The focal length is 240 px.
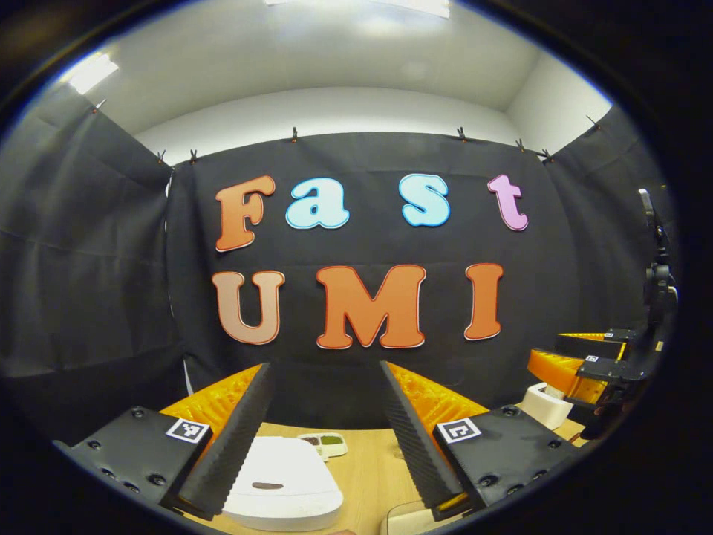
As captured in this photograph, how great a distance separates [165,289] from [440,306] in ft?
3.578

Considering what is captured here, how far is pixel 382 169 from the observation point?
2.709ft

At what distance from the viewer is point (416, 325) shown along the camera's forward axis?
710mm

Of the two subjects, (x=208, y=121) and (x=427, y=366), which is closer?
(x=427, y=366)

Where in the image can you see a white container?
[546,405]

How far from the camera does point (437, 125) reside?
1.022m

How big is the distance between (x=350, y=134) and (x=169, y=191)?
3.167ft

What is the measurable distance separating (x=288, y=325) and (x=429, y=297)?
489 mm

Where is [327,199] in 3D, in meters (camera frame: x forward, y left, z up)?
(0.830, 0.102, 0.283)

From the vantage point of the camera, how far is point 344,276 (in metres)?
0.770

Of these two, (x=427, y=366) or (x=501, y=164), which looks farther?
(x=501, y=164)

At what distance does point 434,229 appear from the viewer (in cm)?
76.2

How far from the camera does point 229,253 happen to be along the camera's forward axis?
85.7cm

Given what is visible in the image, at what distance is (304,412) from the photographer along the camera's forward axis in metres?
0.727

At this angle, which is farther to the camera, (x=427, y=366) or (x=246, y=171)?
(x=246, y=171)

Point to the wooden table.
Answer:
(366, 468)

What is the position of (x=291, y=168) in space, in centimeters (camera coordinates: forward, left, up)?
(87.9, 25.6, 47.0)

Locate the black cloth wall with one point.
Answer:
(70, 260)

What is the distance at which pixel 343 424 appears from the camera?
27.65 inches

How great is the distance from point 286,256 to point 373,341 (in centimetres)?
44.7
